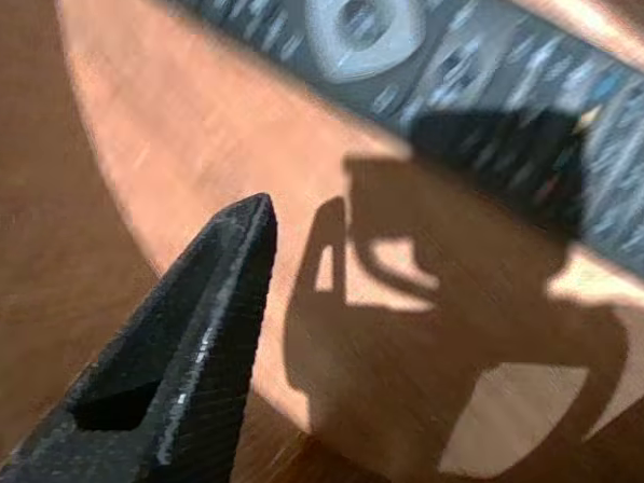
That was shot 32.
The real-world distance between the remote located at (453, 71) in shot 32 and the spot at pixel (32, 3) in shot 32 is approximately 13.3 cm.
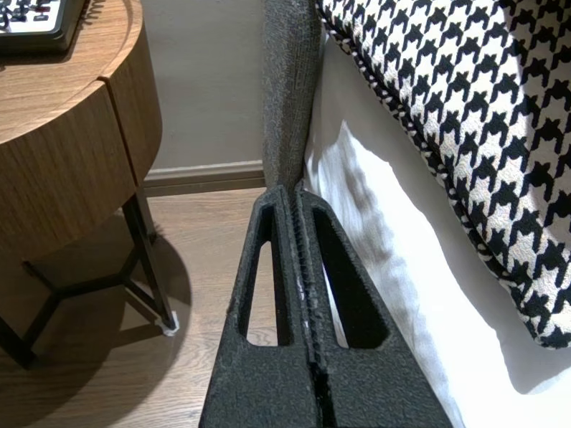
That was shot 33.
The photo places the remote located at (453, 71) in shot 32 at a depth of 19.3 cm.
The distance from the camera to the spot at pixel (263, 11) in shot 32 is 20.8 cm.
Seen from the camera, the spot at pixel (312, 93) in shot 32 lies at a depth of 20.8 cm.
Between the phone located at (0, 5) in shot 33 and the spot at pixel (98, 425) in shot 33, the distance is 68.2 cm.
